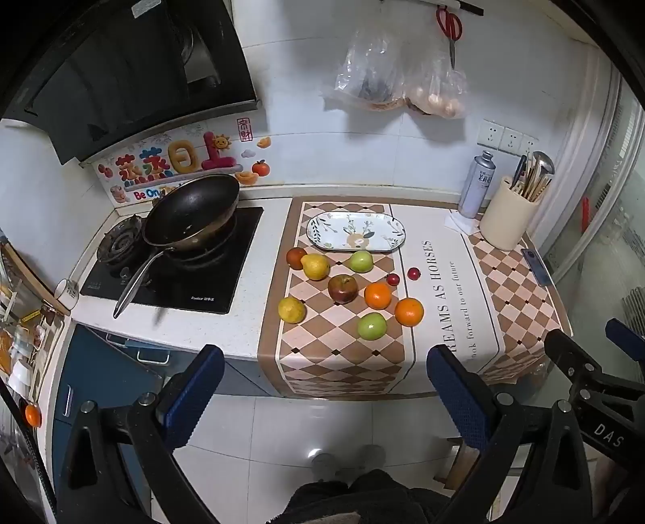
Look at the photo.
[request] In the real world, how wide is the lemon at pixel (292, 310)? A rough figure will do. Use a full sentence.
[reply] The physical width of the lemon at pixel (292, 310) comes out to 6 cm.
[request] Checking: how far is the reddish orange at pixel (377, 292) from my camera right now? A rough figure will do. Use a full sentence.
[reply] Along the camera's viewing axis, the reddish orange at pixel (377, 292) is 52 cm out.
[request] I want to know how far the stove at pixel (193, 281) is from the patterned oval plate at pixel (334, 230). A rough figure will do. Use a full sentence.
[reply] The distance of the stove at pixel (193, 281) from the patterned oval plate at pixel (334, 230) is about 42 cm.
